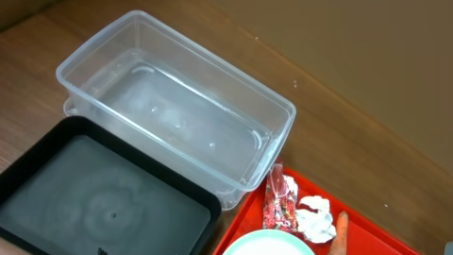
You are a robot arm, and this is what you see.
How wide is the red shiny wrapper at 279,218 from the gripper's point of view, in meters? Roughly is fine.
I'd say 0.05 meters.

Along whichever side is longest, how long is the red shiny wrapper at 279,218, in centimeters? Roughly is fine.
It comes to about 11 centimeters.

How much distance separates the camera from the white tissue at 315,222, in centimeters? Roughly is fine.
It's about 51 centimeters away.

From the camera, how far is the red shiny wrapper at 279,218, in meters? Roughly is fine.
Roughly 0.51 meters from the viewpoint.

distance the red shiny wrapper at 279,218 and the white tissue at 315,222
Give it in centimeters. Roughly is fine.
Somewhere around 6 centimeters.

